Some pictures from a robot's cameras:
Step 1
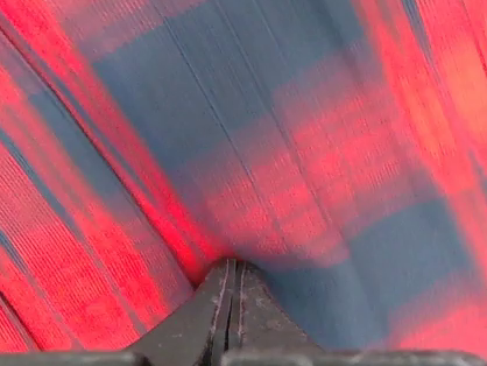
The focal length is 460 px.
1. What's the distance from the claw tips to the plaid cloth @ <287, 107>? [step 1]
5.4 centimeters
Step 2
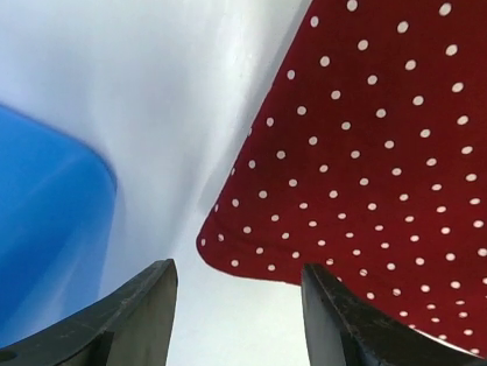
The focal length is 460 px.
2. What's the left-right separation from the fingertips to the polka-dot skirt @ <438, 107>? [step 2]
Right 6.8 centimeters
